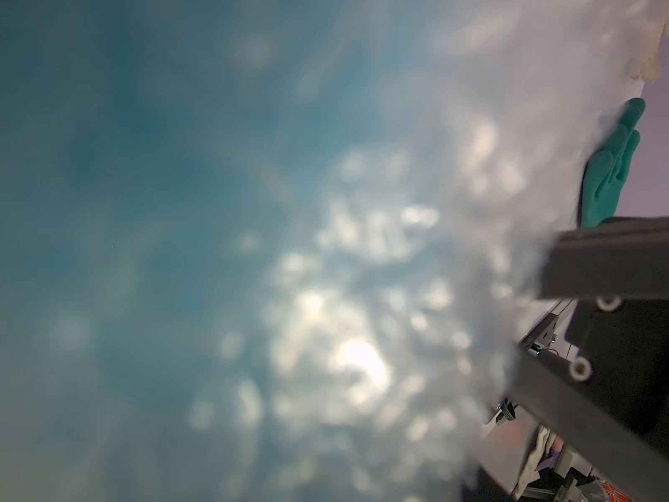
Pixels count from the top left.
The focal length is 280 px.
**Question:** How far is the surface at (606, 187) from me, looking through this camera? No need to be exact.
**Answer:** Around 38 cm.

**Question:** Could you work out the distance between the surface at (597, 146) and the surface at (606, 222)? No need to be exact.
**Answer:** Close to 32 cm.

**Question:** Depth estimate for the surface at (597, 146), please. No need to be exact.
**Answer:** It's 34 cm away.

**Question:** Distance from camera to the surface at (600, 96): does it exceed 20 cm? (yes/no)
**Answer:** yes

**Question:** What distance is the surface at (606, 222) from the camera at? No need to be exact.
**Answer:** That's 11 cm.

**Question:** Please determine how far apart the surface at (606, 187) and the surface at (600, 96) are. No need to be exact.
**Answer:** 13 cm

